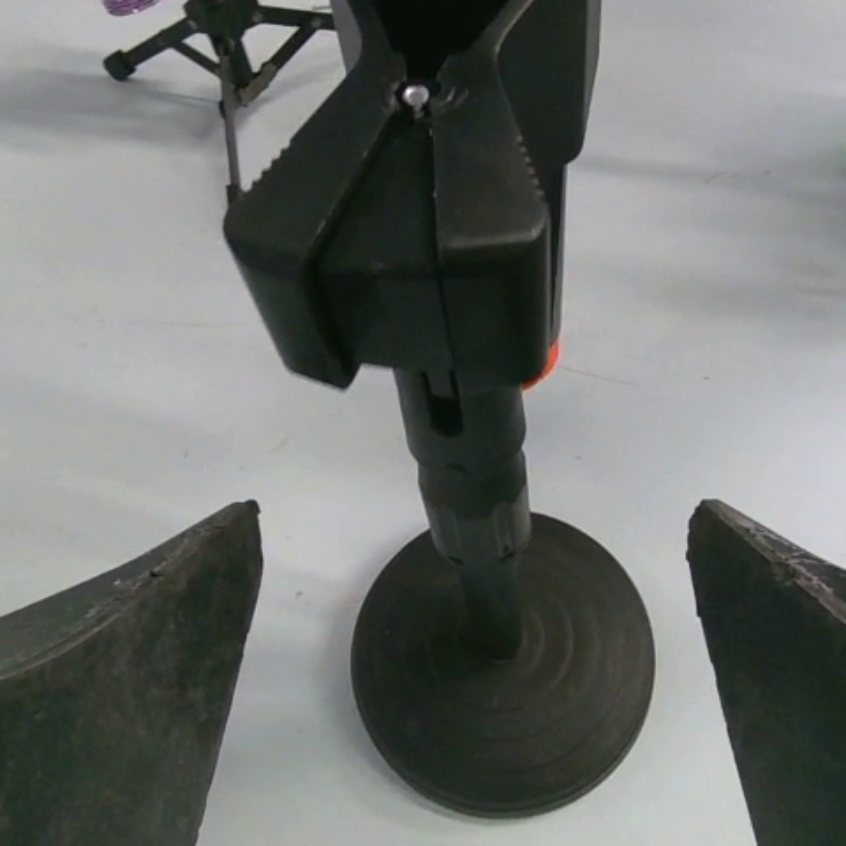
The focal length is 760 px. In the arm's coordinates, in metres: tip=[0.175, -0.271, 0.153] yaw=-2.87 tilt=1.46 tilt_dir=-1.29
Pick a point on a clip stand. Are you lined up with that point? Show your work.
Clip stand: at (242, 80)
Spot straight below the gripper: (474, 520)
Gap right in the picture ≈ -0.154 m
Gap up in the picture ≈ 0.361 m
Picture right, in the arm's axes = (cos(yaw), sin(yaw)) = (cos(-2.87), sin(-2.87)) = (-0.963, -0.268)
Picture up, in the arm's axes = (-sin(yaw), cos(yaw)) = (0.268, -0.963)
Move = gap right · picture right + gap up · picture up = -0.154 · (-0.963, -0.268) + 0.361 · (0.268, -0.963) = (0.245, -0.306) m
Goal = tip + move = (0.175, -0.271) + (0.245, -0.306) = (0.420, -0.577) m
Length of the move = √(0.245² + (-0.306)²) = 0.392 m
Lined up (within 0.02 m)? 0.392 ≥ 0.02, so no
